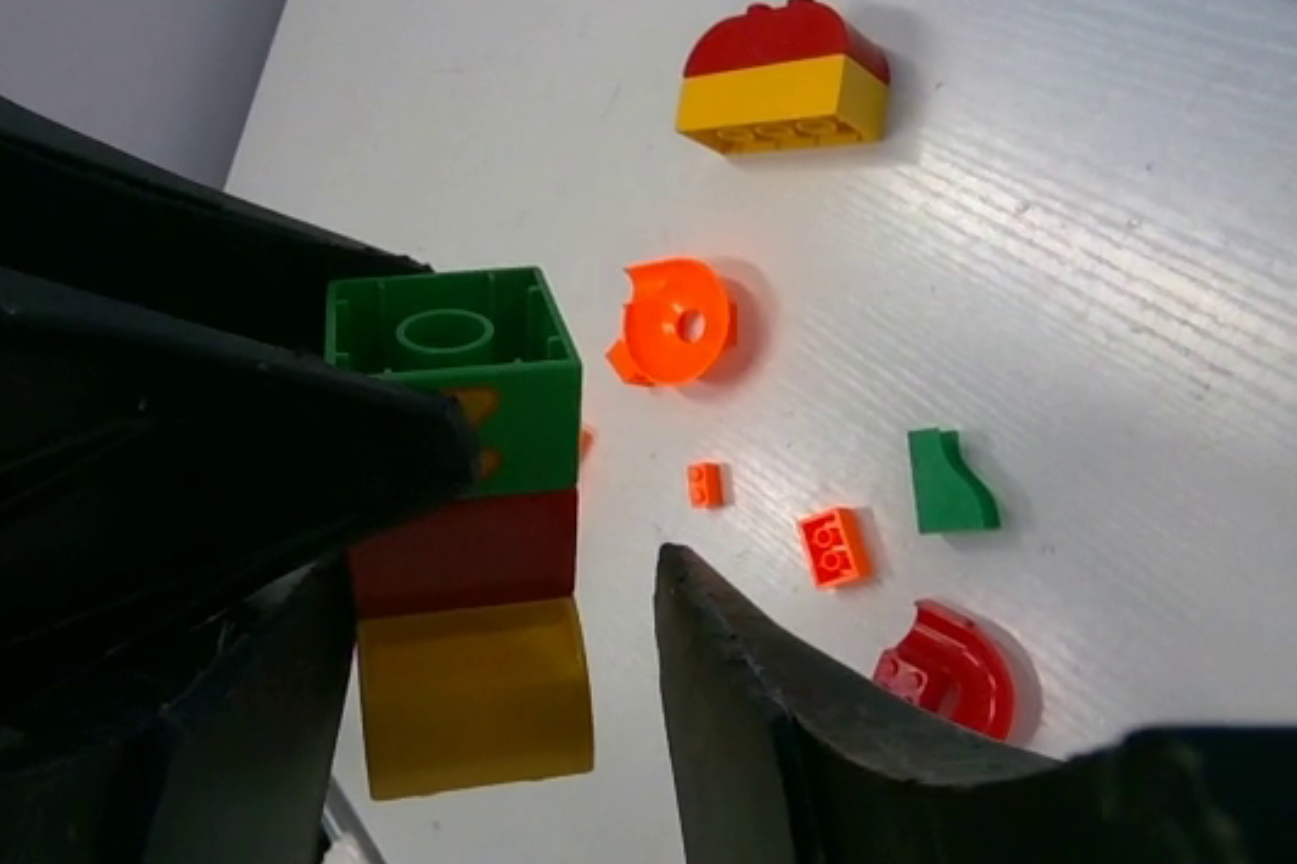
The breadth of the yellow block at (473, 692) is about 3 cm.
